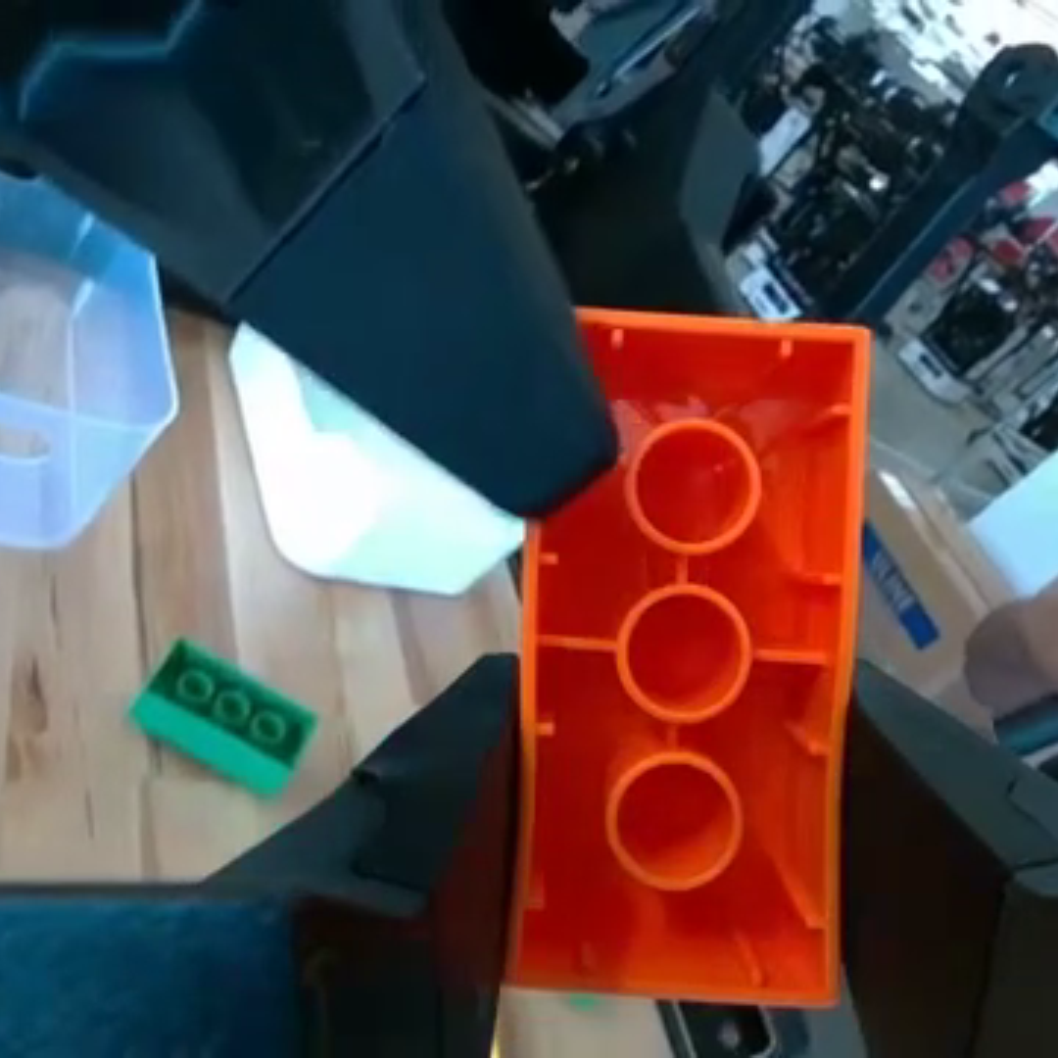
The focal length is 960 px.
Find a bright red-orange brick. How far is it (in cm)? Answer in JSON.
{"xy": [692, 692], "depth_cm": 9.7}
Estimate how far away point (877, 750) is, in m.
0.082
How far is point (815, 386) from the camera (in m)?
0.103
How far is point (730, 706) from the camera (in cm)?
10.0
